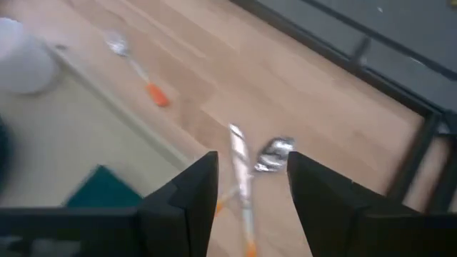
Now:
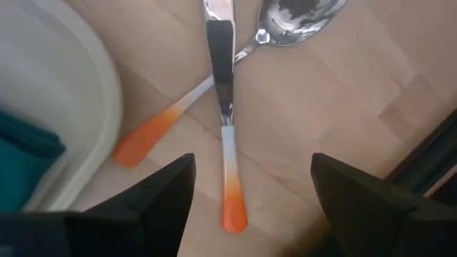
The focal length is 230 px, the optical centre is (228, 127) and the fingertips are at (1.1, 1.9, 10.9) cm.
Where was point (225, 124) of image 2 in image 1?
[245, 210]
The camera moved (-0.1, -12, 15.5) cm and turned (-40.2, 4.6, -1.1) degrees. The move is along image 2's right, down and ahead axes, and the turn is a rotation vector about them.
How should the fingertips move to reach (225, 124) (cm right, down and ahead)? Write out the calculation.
In image 1: (245, 210)
Lens distortion: small
With the camera's turn undone = (245, 210) rotated by (40.2, -4.6, 1.1) degrees = (226, 42)
Disparity in y = 42 - 124 = -82 px
Pixels from centre = 42 - 127 = -85 px
Depth = (focal length * move down - pixels from centre * move ahead) / disparity = (230 * (-12) - (-85) * 15.5) / (-82) = (-2760 - (-1317.5)) / (-82) = -1442.5 / (-82) = 17.6 cm
Right of the camera = (x - centre x) * depth / focal length = (225 - 228) * 17.6 / 230 = -0.2 cm
Down from the camera = (y - centre y) * depth / focal length = (124 - 127) * 17.6 / 230 = -0.2 cm
From the fingertips = (right, down, depth) - fingertips = (-0.2, -0.2, 17.6) - (1.1, 1.9, 10.9) = (-1.3, -2.1, 6.7) cm
Between the fingers? no
